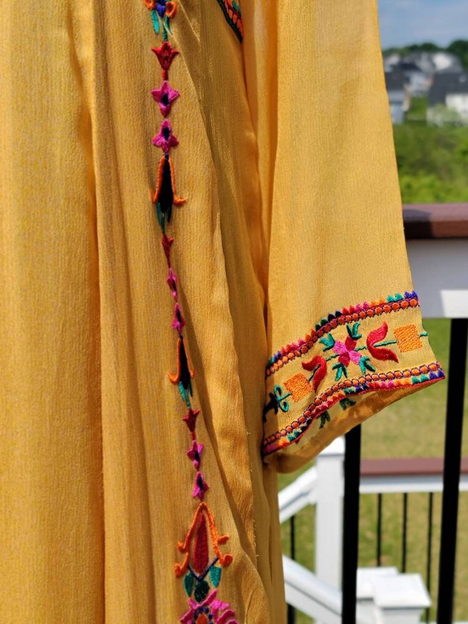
What's the depth of the sleeve cuff in this frame in centimeters? Tell me briefly.
=> Roughly 98.3 cm.
distance from the spot at pixel x=105, y=406 to the sleeve cuff at pixel x=344, y=375 in centimeters? Tell me briefly.
=> Roughly 22.2 cm.
Between the spot at pixel x=209, y=275 and the spot at pixel x=111, y=384, how far is it in centimeters? Tell me briefly.
=> Estimated: 13.1 cm.
depth from camera for the spot at pixel x=209, y=275
[centimeters] Tell me briefly.
=> 95.4 cm from the camera.
The spot at pixel x=111, y=384 closer than 120 cm to the lens?
=> yes
Please tell me the depth of the spot at pixel x=180, y=326 as seen from the camera. [centimeters] Tell me briefly.
=> 95.2 cm.
What's the depth of the spot at pixel x=105, y=406 in this frame in centimeters? Tell me briefly.
=> I'd say 93.9 cm.
